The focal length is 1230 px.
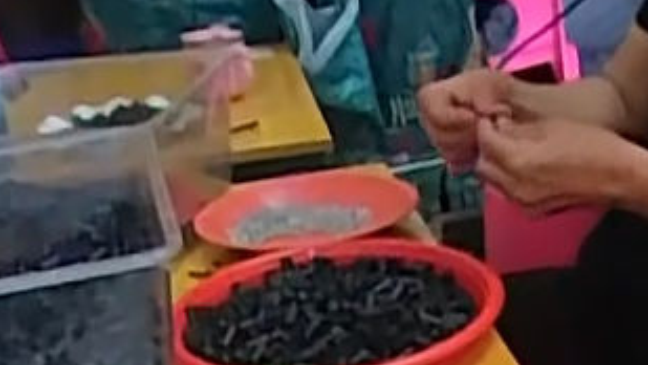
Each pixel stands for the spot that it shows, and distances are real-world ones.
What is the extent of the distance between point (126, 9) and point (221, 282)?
1400mm

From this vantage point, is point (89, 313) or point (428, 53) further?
point (428, 53)

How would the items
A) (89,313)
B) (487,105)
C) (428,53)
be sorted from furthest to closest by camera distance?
(428,53) > (487,105) > (89,313)

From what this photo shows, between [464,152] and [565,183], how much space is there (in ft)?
0.363

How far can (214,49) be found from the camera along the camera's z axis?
5.564 ft

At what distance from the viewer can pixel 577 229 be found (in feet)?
3.940

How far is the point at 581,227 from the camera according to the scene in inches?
47.26

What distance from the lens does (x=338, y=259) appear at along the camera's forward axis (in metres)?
0.966

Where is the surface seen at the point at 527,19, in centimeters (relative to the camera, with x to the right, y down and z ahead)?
(41.7, -33.4, 249.6)

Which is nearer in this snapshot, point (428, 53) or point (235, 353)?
point (235, 353)

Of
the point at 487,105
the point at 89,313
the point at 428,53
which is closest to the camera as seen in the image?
the point at 89,313

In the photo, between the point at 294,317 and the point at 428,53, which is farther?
the point at 428,53

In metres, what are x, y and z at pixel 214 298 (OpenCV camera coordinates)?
(-0.082, 0.088, 0.933)

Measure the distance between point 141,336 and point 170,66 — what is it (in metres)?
0.812

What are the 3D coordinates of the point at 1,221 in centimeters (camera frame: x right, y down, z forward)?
(-29.3, 3.5, 113.8)

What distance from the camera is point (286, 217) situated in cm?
115.1

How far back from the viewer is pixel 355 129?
1.963 m

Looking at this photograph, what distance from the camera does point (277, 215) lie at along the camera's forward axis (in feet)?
3.787

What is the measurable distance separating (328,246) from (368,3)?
3.384 feet

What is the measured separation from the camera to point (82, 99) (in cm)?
150.1

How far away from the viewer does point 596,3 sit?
2.466 meters

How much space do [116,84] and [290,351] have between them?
73.5cm

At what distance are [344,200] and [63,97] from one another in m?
0.475
